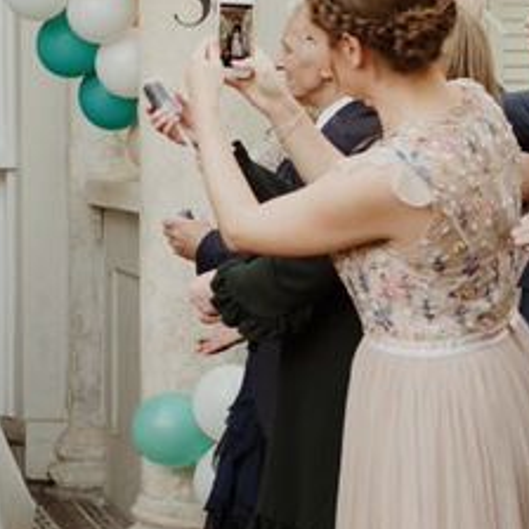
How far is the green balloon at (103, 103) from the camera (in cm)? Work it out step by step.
Edge pixels: (77, 89), (136, 123)
True span: about 19.3 cm
Apparent span = sqrt((136 - 77)^2 + (123 - 89)^2) = 68 px
Focal length: about 2350 px
Depth = focal length * true span / apparent span = 2350 * 19.3 / 68 = 667.0 cm
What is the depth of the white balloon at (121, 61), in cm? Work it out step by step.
Edge pixels: (133, 30), (133, 99)
True span: about 19.4 cm
Apparent span = 99 - 30 = 69 px
Depth = focal length * true span / apparent span = 2350 * 19.4 / 69 = 660.7 cm
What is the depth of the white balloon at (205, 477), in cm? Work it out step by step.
Edge pixels: (214, 445), (197, 502)
True span: about 16.2 cm
Apparent span = sqrt((214 - 197)^2 + (502 - 445)^2) = 59 px
Depth = focal length * true span / apparent span = 2350 * 16.2 / 59 = 645.3 cm
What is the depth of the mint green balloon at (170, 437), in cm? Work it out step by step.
Edge pixels: (174, 392), (174, 472)
True span: about 22.1 cm
Apparent span = 472 - 392 = 80 px
Depth = focal length * true span / apparent span = 2350 * 22.1 / 80 = 649.2 cm
